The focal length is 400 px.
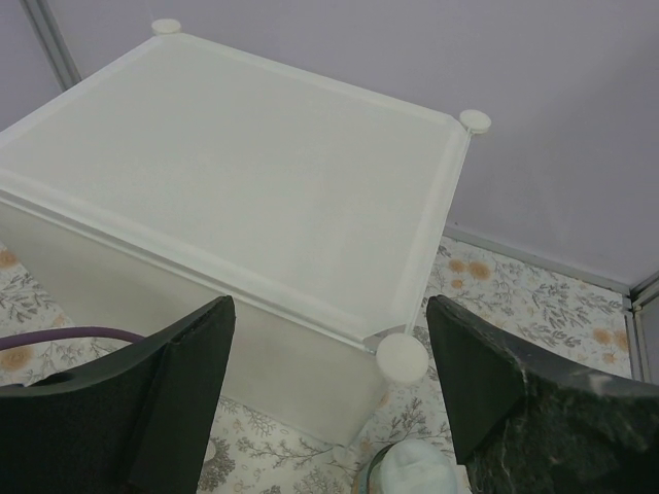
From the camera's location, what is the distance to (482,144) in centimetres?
63.7

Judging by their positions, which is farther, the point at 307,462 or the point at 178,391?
the point at 307,462

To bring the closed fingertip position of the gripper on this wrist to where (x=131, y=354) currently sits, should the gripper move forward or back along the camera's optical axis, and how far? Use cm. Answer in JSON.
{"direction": "back", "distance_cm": 5.9}

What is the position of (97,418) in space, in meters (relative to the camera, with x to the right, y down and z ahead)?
(-0.038, 0.027, 0.064)

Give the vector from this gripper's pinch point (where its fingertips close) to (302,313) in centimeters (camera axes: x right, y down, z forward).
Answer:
(-2.1, 2.5, 13.7)

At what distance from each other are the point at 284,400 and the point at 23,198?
313 millimetres

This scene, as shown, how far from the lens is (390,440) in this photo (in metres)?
0.53

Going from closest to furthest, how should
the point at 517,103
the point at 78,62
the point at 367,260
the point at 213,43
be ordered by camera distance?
the point at 367,260 → the point at 213,43 → the point at 517,103 → the point at 78,62

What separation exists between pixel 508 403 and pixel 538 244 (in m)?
0.76

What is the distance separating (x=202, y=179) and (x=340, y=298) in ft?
0.54

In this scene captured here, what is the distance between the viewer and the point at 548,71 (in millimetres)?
528

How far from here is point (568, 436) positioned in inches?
2.37

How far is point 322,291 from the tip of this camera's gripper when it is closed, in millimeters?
148

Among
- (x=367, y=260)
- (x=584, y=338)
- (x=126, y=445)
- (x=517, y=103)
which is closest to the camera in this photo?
(x=126, y=445)

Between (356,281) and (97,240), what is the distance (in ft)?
0.67

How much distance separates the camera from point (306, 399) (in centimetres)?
41.4

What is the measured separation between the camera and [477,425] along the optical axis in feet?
0.32

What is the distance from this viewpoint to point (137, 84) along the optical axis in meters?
0.43

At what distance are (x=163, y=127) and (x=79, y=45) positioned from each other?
0.55 m

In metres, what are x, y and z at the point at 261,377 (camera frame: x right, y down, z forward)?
(-0.074, 0.129, 0.415)

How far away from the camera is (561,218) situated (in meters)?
0.69

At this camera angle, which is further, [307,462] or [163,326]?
[307,462]

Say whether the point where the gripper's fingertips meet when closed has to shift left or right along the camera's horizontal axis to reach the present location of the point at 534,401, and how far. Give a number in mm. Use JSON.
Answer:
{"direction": "right", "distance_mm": 36}

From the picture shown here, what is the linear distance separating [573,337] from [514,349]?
2.234ft

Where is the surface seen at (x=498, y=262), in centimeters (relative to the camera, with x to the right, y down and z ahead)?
(30.4, 2.1, 73.7)

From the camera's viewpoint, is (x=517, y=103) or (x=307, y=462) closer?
(x=307, y=462)

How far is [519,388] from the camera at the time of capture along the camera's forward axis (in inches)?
2.98
